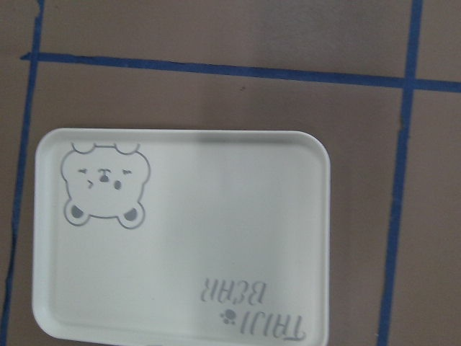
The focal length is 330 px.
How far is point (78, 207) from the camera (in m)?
0.364
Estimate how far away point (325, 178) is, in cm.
32.4
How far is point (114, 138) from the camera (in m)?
0.359
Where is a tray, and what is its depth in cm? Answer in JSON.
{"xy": [176, 237], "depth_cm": 34.8}
